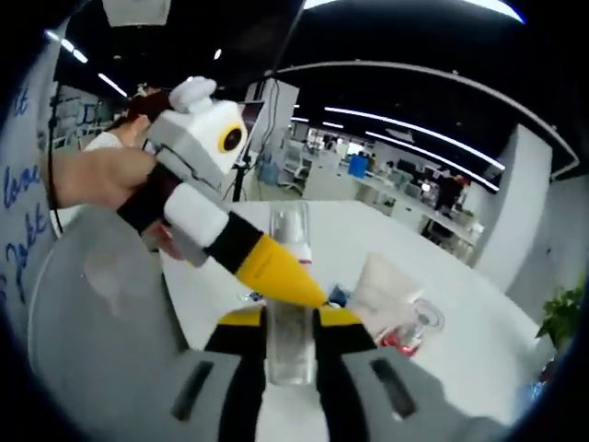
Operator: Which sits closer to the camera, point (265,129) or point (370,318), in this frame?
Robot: Point (370,318)
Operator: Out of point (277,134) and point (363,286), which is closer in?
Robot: Point (363,286)
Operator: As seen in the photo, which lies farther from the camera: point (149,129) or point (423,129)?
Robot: Point (423,129)
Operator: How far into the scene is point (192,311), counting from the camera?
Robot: About 24.1 cm
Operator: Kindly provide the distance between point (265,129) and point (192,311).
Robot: About 442.0 cm
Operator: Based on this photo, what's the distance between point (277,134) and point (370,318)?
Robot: About 426.1 cm
